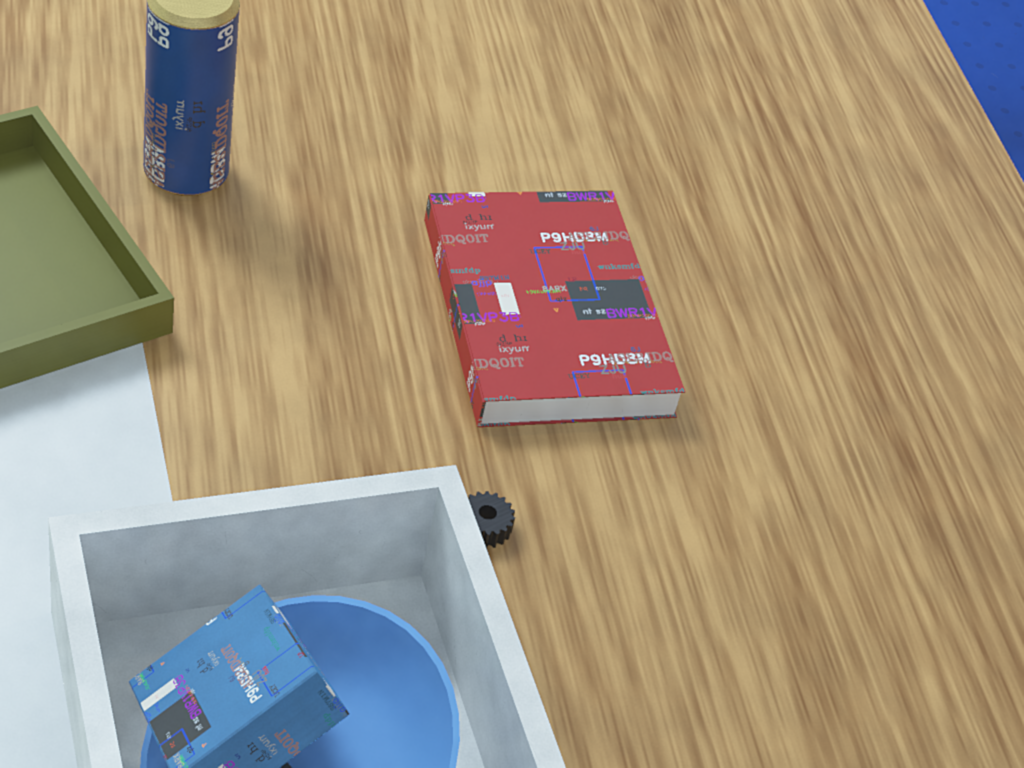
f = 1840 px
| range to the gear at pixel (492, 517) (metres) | 1.000 |
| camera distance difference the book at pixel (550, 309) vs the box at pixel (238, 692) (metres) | 0.314 |
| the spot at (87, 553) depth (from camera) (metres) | 0.871 |
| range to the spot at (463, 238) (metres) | 1.124 |
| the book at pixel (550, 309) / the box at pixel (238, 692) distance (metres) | 0.385 |
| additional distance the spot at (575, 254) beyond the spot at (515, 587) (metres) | 0.155 |
